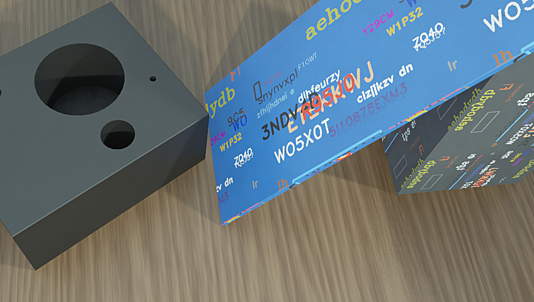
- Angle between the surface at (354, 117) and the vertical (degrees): 34
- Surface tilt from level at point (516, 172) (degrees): 90
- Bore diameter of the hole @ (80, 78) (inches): 2
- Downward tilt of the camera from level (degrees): 61
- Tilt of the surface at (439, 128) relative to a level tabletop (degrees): 90
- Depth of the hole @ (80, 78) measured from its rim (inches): 2
